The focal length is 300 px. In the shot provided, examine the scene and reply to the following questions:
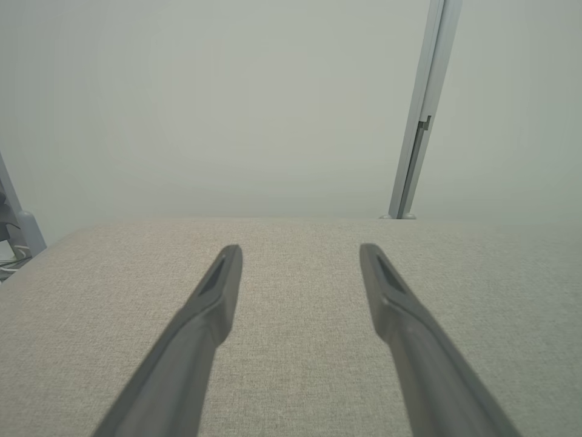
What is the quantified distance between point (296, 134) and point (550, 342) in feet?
2.022

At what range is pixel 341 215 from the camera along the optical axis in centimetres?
81.8

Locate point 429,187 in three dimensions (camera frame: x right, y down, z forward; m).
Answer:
(0.386, -0.088, 0.803)

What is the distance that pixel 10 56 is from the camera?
635 millimetres

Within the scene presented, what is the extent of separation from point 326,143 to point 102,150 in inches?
21.30

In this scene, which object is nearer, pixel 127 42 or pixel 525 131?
pixel 127 42

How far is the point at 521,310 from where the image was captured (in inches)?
11.50

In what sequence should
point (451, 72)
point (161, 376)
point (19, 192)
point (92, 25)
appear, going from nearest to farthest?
point (161, 376), point (92, 25), point (451, 72), point (19, 192)

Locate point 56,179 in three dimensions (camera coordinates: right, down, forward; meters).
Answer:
(-0.586, -0.098, 0.760)

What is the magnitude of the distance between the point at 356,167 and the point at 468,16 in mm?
405

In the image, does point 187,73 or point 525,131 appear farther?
point 525,131

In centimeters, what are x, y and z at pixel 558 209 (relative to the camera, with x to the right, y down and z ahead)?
(80.2, -2.8, 82.1)

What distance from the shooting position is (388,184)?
2.590 feet

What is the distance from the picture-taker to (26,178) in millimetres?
757

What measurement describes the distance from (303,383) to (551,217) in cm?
100.3

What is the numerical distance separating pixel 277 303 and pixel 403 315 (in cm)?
24.1

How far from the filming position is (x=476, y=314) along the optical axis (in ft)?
0.944

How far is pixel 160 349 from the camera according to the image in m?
0.067

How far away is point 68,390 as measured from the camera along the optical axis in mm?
220

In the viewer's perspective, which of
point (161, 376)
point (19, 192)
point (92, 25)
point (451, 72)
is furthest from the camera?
point (19, 192)

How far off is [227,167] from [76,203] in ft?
1.357

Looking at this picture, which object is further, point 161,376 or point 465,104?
point 465,104

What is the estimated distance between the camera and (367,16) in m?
0.621
